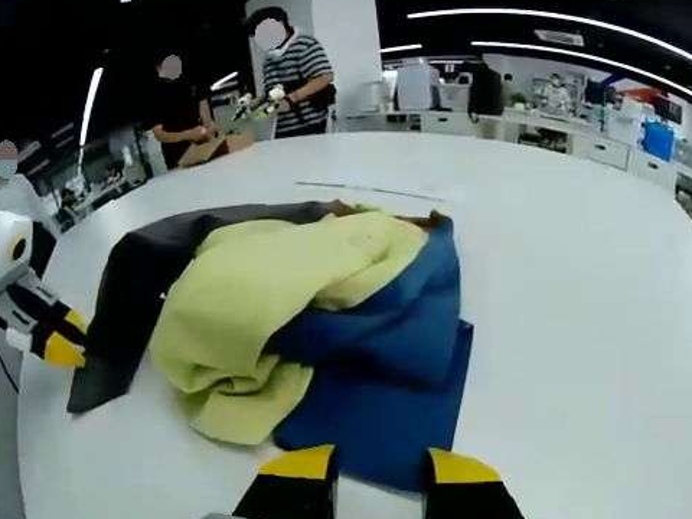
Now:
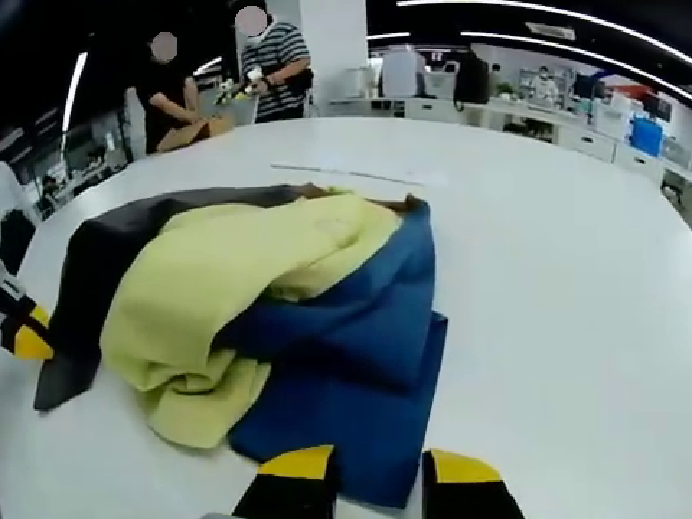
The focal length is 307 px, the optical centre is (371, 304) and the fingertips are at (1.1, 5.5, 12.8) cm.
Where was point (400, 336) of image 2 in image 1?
[429, 343]
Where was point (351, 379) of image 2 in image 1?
[385, 382]
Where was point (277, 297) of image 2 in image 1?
[318, 307]
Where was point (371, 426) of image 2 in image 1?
[407, 423]
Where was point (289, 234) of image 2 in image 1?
[325, 249]
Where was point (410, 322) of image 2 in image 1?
[438, 330]
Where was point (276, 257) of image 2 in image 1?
[315, 271]
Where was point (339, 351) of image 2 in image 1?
[373, 355]
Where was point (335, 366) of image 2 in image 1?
[370, 370]
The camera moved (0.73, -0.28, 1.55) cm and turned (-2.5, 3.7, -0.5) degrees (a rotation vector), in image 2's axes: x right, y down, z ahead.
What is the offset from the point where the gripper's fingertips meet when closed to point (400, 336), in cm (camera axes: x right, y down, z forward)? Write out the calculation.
In image 1: (429, 343)
Lens distortion: too large to triangulate
Estimated depth ≈ 14.4 cm
Right of the camera = (x − centre x) × depth / focal length = (400 − 371) × 14.4 / 307 = 1.4 cm
Down from the camera = (y − centre y) × depth / focal length = (336 − 304) × 14.4 / 307 = 1.5 cm
Offset = (right, down, depth) − fingertips = (1.4, 1.5, 14.4) − (1.1, 5.5, 12.8) = (0.3, -4.0, 1.6) cm
Would closing now pinch that exact spot? no
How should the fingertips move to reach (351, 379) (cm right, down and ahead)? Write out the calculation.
In image 1: (385, 382)
Lens distortion: too large to triangulate
Estimated depth ≈ 13.8 cm
Right of the camera ≈ -1.0 cm
Down from the camera ≈ 3.5 cm
Offset = (right, down, depth) − fingertips = (-1.0, 3.5, 13.8) − (1.1, 5.5, 12.8) = (-2.1, -2.0, 1.0) cm
Would closing now pinch that exact spot? no
